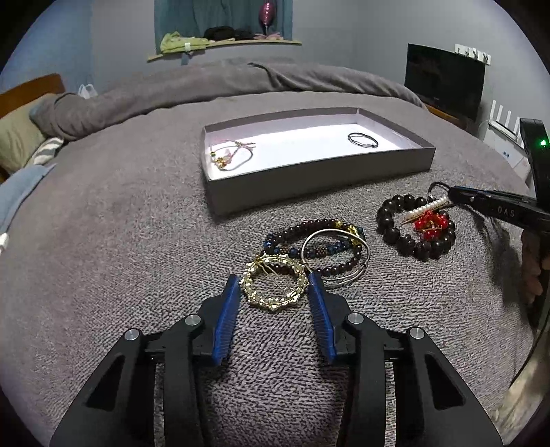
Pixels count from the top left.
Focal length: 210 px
What's the distance to the grey blanket at pixel column 120, row 223 from the camera position? No need to be exact. Spell it out.
seven inches

does the grey box at pixel column 309, row 185 sit closer to the lens than the spot at column 415, row 176 does
yes

Camera-to-spot at column 122, row 145 range? No need to be exact. Spell it out.
fourteen inches

depth from camera for the spot at column 276, row 178
No need to be exact. Spell it out.
seven inches

